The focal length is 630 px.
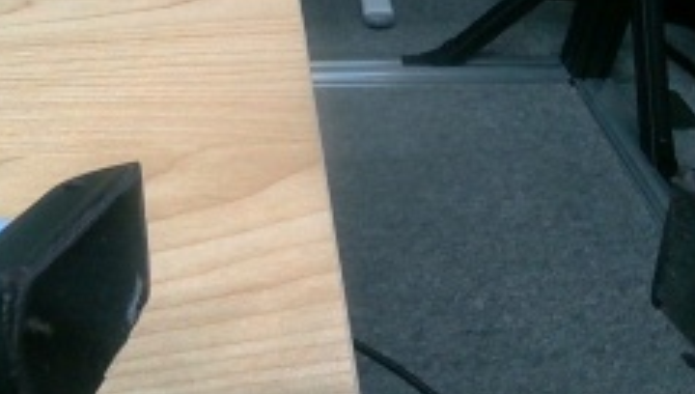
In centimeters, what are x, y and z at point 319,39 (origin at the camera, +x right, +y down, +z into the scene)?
(-6.0, -34.3, 135.1)

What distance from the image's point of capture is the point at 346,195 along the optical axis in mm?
1021

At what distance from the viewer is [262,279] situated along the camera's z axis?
0.15 meters

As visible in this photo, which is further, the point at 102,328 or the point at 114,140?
the point at 114,140

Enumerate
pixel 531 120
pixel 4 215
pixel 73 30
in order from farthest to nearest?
1. pixel 531 120
2. pixel 73 30
3. pixel 4 215

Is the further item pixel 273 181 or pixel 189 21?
pixel 189 21

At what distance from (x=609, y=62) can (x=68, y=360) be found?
131.1 centimetres

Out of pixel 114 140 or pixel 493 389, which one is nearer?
pixel 114 140

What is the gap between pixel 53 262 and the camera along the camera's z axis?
0.223 ft

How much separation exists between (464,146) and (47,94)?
979 millimetres

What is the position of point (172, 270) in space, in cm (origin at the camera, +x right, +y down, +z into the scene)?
(-4.3, 1.8, 15.5)

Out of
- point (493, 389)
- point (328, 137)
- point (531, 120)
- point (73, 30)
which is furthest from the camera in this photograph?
point (531, 120)

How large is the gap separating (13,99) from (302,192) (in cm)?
10.3

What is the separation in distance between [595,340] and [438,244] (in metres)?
0.25

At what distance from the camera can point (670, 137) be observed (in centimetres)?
106.0

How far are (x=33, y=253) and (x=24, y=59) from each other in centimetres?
17.8

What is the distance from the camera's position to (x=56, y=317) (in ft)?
0.23

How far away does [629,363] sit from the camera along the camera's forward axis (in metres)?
0.83

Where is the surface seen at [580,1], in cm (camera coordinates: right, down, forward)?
(44.6, -37.6, 119.5)

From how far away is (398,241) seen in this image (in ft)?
3.14

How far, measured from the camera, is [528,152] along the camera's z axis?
1.13 meters

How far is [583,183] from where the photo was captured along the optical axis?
108.1 cm

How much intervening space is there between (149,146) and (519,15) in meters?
1.13
